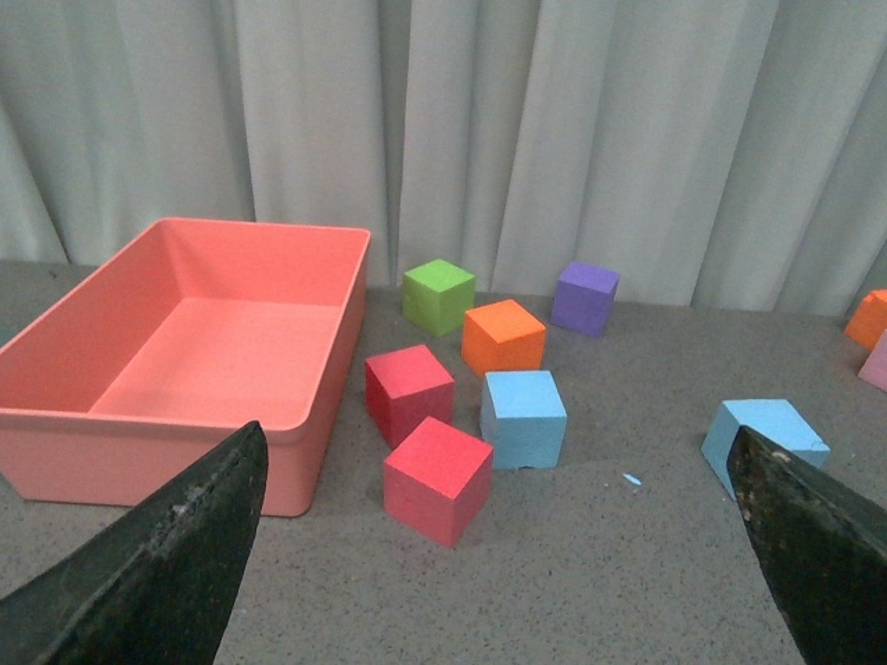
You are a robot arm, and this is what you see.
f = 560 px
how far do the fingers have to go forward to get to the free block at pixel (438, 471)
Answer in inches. Approx. 8.5 inches.
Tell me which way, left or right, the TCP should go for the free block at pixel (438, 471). Left.
